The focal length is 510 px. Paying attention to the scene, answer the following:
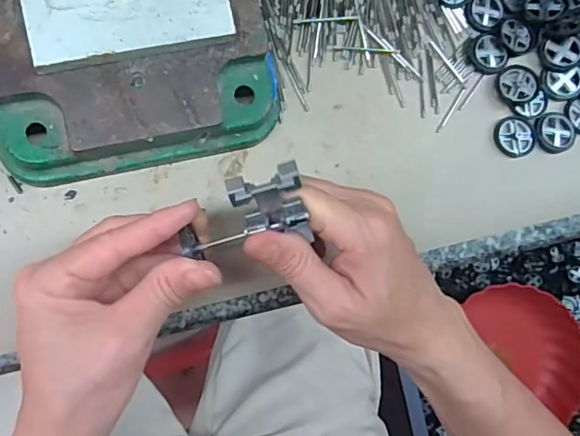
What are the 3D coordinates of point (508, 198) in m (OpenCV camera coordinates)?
(0.142, -0.013, 0.367)

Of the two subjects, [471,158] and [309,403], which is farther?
[309,403]

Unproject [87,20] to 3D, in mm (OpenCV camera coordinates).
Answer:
(-105, -102, 248)

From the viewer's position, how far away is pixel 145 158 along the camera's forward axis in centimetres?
28.8

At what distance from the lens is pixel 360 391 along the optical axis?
0.513m

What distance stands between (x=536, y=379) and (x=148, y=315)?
0.814 metres

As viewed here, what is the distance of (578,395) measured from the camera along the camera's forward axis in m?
0.851

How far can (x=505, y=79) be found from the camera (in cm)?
36.7

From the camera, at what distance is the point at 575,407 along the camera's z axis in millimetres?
851

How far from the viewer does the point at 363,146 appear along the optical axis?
34.2 centimetres

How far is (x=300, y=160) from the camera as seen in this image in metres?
0.329

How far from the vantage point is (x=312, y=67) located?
1.102 feet

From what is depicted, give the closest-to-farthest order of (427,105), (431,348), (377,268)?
(377,268) → (431,348) → (427,105)

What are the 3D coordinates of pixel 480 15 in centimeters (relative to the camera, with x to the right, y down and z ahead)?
(12.6, -13.7, 36.7)

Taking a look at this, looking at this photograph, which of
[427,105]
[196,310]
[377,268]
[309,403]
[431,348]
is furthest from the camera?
[309,403]

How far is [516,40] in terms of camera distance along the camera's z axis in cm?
37.0

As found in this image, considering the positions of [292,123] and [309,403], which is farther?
[309,403]

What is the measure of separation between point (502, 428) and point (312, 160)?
18.1 cm

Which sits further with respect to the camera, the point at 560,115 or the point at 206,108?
the point at 560,115

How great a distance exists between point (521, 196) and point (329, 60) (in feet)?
0.516

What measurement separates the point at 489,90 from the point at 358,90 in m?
0.091

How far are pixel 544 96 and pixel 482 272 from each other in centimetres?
50.1

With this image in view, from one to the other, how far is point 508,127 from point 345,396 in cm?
28.0
